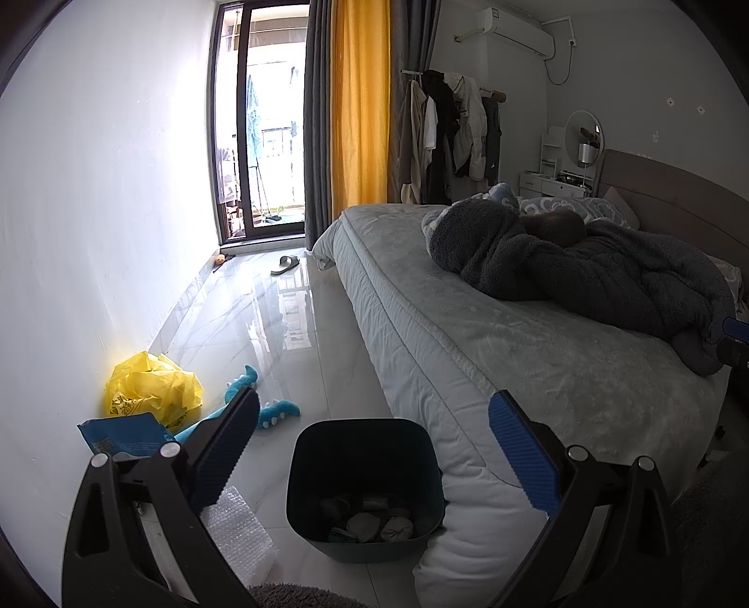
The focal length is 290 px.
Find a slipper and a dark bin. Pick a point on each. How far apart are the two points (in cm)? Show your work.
Slipper: at (287, 262), depth ≈ 182.3 cm
Dark bin: at (363, 454), depth ≈ 48.8 cm
Gap across the image ≈ 79.8 cm
Depth gap = 182.3 − 48.8 = 133.5 cm
Straight-line distance = √(gap across the image² + depth gap²) = √(79.8² + 133.5²) = 155.5 cm
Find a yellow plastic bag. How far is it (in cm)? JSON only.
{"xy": [146, 383], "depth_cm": 64.8}
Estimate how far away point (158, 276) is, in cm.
104.3
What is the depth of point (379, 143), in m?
1.811
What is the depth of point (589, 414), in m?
0.246
